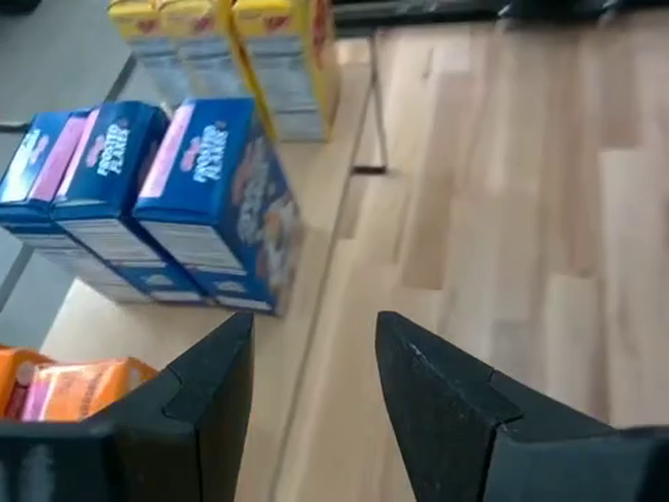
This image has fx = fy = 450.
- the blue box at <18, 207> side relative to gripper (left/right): Left
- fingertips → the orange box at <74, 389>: 108 mm
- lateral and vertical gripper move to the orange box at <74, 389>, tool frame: Left by 87 mm, down by 49 mm
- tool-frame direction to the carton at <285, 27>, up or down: Up
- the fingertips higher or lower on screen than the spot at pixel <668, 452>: Higher
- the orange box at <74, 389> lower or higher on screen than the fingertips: Lower
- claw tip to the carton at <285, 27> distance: 220 mm
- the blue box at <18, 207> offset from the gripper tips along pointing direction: 121 mm
